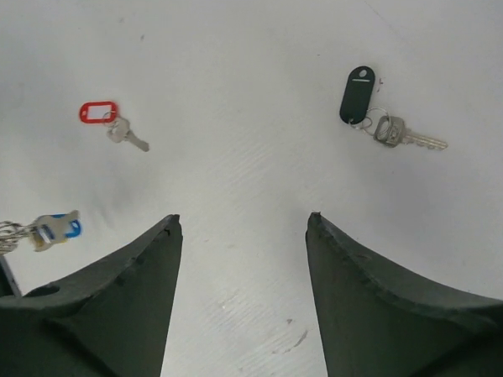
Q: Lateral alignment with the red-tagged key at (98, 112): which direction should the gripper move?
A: left
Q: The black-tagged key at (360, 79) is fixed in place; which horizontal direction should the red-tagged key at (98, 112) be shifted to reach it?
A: right
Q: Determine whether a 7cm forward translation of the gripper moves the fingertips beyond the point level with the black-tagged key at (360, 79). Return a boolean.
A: false
